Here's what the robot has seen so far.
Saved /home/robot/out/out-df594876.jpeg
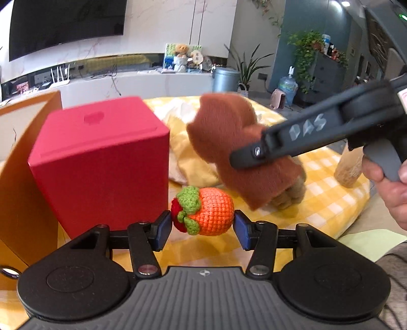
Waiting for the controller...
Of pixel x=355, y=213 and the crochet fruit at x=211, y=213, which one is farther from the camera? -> Pixel x=355, y=213.
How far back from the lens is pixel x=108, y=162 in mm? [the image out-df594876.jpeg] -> Around 126 millimetres.
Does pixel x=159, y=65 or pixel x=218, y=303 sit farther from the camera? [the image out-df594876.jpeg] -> pixel x=159, y=65
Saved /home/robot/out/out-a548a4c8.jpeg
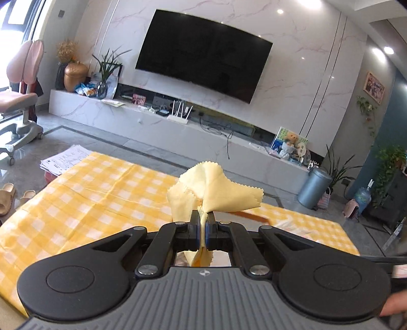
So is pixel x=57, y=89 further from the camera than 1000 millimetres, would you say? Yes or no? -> Yes.
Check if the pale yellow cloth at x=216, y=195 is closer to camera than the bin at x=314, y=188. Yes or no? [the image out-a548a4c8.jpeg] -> Yes.
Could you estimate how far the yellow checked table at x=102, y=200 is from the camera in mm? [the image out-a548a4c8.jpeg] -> The depth is 423 millimetres.
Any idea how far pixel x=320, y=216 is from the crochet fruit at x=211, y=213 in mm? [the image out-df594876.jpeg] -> My estimate is 213 millimetres.
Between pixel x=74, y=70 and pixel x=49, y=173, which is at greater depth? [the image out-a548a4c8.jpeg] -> I'd go with pixel x=74, y=70.
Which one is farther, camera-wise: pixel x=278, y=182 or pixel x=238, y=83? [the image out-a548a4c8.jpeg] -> I think pixel x=278, y=182.
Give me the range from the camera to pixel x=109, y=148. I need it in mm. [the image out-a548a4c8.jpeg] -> Roughly 1457 millimetres.
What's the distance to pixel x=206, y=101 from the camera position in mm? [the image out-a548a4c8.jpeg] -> Close to 1797 millimetres.
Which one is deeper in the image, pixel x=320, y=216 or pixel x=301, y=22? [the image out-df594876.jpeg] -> Probably pixel x=301, y=22.
